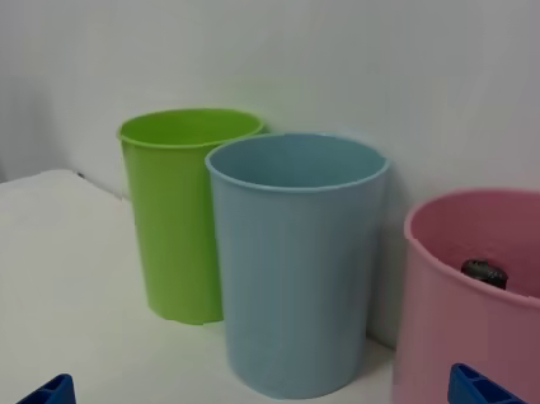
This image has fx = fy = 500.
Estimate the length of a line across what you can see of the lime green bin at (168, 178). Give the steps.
Physical size: about 25.2 cm
Opposite edges: (151, 307), (195, 110)
Size in pixels = sqrt((195 - 151)^2 + (307 - 110)^2) = 202 px
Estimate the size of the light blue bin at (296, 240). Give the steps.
Physical size: about 26.4 cm
Opposite edges: (294, 134), (323, 394)
Size in pixels = sqrt((323 - 294)^2 + (394 - 134)^2) = 262 px
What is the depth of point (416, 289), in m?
0.313
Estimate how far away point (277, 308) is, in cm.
44.2
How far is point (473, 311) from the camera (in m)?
0.269
